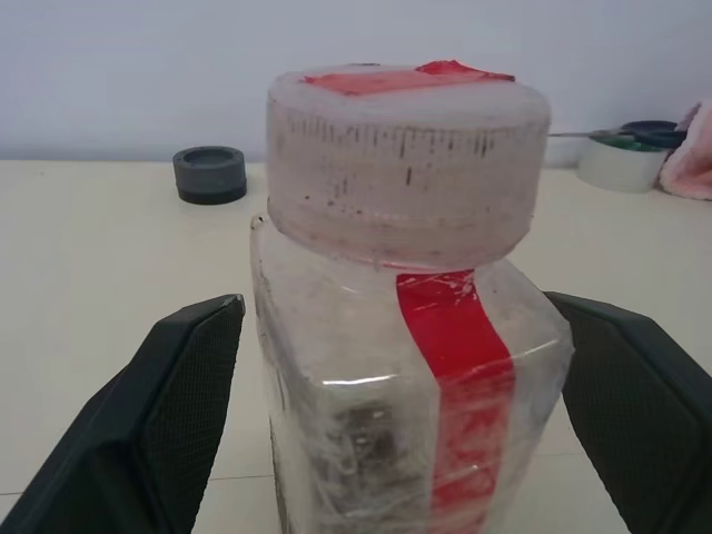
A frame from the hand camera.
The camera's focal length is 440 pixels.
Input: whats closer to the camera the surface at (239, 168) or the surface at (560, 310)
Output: The surface at (560, 310)
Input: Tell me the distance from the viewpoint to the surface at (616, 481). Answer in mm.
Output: Around 73 millimetres
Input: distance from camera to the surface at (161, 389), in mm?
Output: Around 63 millimetres
